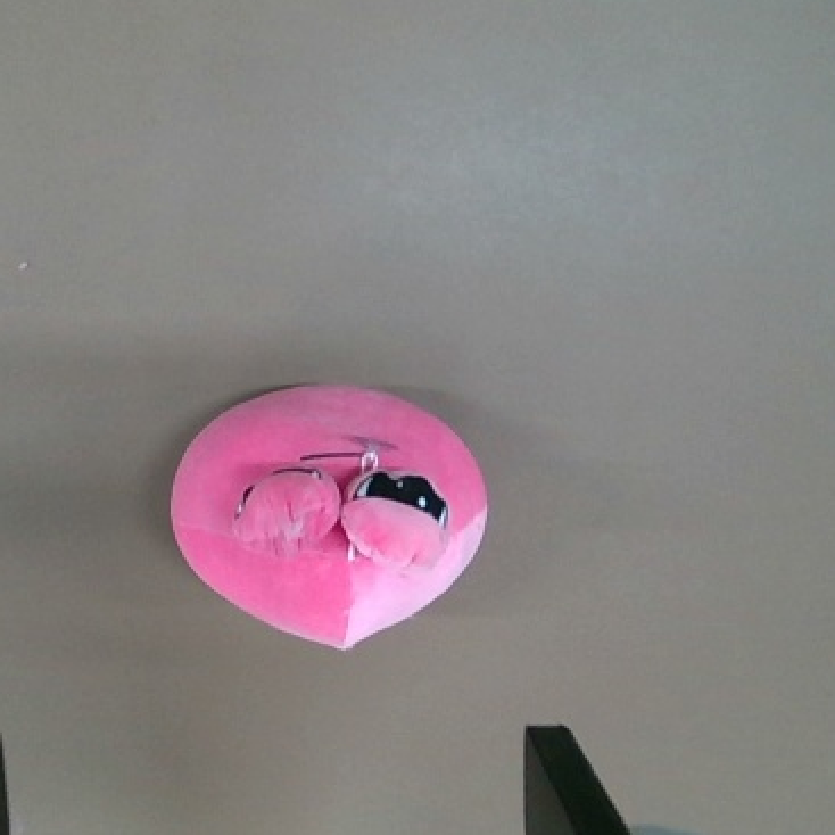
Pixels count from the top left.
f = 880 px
the toy breadth (m)	0.17
lens-to-toy distance (m)	0.44
